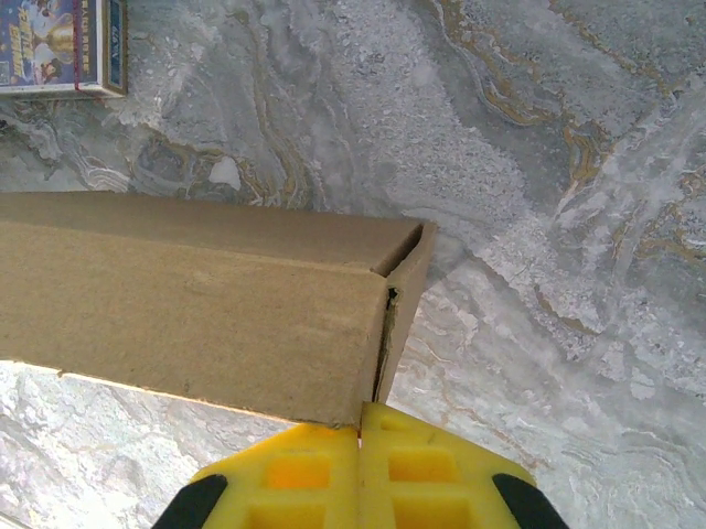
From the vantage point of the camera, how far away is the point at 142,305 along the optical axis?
99 mm

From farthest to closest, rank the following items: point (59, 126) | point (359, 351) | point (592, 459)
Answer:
point (59, 126), point (592, 459), point (359, 351)

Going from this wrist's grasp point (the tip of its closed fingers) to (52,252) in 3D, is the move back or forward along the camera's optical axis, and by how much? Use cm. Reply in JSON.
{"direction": "forward", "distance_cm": 1.9}

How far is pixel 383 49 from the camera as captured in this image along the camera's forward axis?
9.21 inches

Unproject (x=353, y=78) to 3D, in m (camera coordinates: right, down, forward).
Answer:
(-0.001, -0.104, 0.239)

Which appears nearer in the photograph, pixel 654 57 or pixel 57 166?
pixel 654 57

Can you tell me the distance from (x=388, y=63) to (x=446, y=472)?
219 mm

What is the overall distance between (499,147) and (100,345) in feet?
0.66

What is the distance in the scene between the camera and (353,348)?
3.35 inches

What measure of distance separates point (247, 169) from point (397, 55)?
107 mm

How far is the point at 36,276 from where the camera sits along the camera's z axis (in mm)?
109

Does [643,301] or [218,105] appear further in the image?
[218,105]

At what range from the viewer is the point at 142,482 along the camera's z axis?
29.1cm

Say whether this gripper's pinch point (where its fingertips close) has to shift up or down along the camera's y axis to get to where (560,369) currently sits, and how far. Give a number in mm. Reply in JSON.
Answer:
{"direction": "down", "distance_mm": 20}

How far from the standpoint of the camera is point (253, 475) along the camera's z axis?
6.5 cm

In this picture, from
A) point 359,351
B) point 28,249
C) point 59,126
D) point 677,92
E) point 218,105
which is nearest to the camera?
point 359,351

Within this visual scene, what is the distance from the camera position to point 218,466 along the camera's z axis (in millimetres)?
68

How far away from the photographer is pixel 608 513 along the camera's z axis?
0.23m

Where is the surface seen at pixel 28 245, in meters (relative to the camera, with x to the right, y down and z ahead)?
(-0.088, -0.005, 0.115)

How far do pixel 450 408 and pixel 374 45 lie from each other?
205 mm

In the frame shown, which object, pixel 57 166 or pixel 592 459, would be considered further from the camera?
pixel 57 166

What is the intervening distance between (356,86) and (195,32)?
0.11 meters

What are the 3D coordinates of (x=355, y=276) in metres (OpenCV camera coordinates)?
(0.000, 0.002, 0.093)

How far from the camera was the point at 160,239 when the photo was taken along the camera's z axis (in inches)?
4.38

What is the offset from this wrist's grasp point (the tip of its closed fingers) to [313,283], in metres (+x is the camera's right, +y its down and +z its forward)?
(-0.010, -0.031, 0.001)

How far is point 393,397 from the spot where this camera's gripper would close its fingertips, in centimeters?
16.0

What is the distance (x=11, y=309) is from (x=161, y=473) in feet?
0.74
